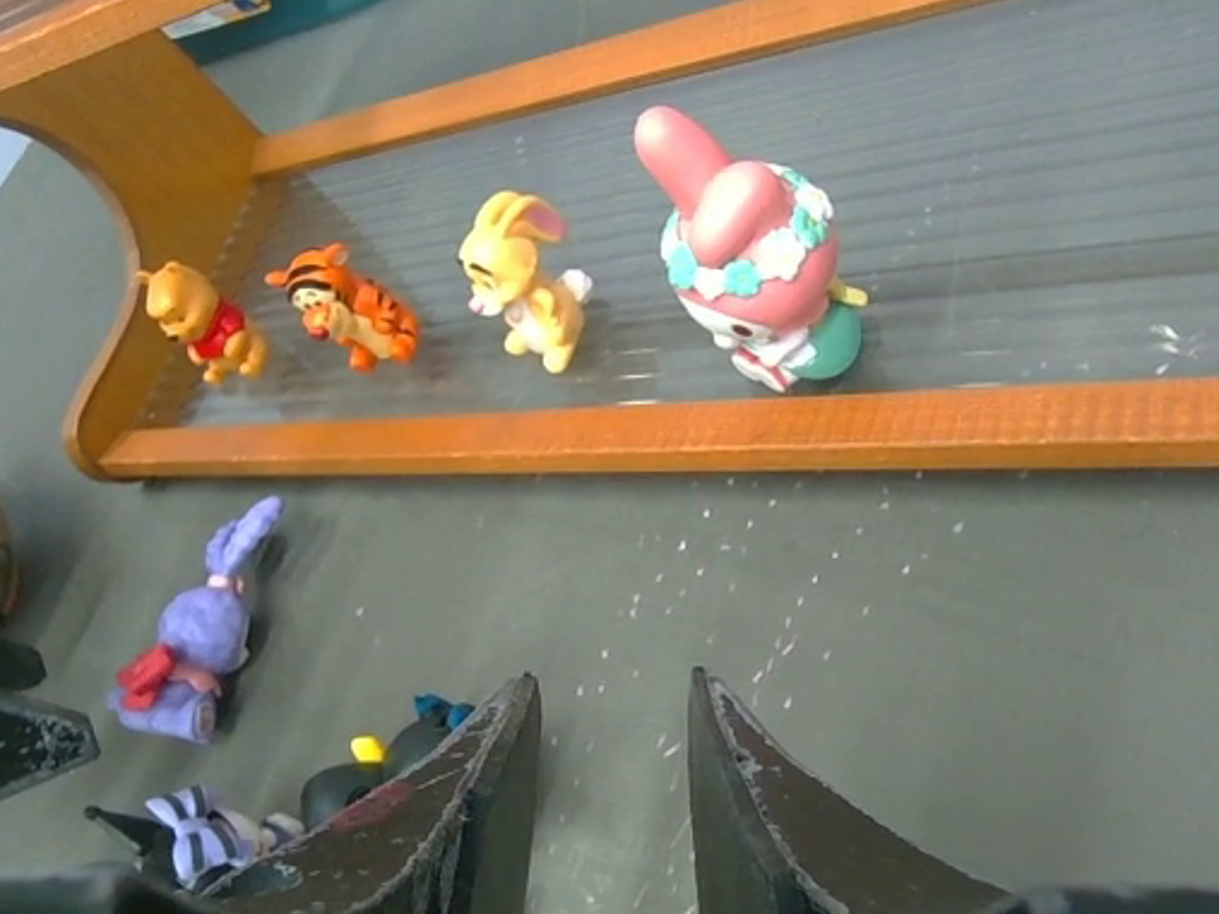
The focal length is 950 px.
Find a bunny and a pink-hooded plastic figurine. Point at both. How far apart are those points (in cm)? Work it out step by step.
Bunny: pixel (501, 258), depth ≈ 27.7 cm
Pink-hooded plastic figurine: pixel (751, 244), depth ≈ 21.5 cm
Offset in the image plane ≈ 6.8 cm
Depth offset = 27.7 - 21.5 = 6.2 cm
Straight-line distance = sqrt(offset in the image plane^2 + depth offset^2) = sqrt(6.8^2 + 6.2^2) = 9.2 cm
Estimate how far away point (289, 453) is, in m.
0.340
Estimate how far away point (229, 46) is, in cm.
58.4
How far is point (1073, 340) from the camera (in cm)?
24.2
